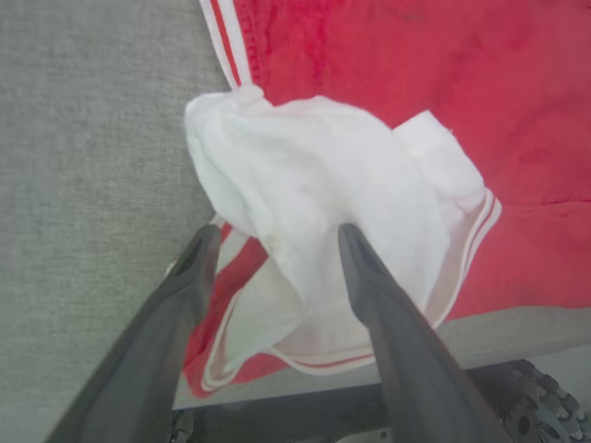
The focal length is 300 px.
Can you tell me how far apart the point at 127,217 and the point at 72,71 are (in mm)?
62

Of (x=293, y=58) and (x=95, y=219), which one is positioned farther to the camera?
(x=293, y=58)

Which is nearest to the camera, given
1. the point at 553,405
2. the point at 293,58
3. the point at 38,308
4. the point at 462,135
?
the point at 38,308

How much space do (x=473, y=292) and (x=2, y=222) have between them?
228mm

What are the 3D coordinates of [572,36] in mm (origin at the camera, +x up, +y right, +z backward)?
(130, 195, -201)

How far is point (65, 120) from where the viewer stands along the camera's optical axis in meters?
0.11

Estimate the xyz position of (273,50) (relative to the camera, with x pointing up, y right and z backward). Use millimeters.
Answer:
(77, -10, -134)

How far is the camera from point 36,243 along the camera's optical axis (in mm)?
111

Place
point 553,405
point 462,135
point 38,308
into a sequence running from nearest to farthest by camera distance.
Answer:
point 38,308, point 462,135, point 553,405

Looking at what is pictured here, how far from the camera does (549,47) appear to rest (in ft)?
0.63

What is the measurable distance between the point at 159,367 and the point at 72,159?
0.312ft

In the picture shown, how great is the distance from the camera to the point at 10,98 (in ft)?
0.35

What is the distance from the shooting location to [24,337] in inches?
4.39

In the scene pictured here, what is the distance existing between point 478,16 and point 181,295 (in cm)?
21.7

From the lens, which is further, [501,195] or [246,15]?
[501,195]

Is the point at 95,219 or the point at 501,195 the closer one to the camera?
the point at 95,219

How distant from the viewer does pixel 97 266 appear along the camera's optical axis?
0.12 m

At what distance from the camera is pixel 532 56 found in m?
0.19

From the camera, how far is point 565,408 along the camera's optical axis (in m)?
0.42

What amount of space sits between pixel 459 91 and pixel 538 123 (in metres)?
0.06

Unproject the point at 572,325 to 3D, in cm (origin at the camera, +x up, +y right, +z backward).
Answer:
(-7.6, 20.0, -21.5)

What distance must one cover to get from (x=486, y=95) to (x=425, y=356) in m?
0.17

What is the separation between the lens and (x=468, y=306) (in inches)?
7.03
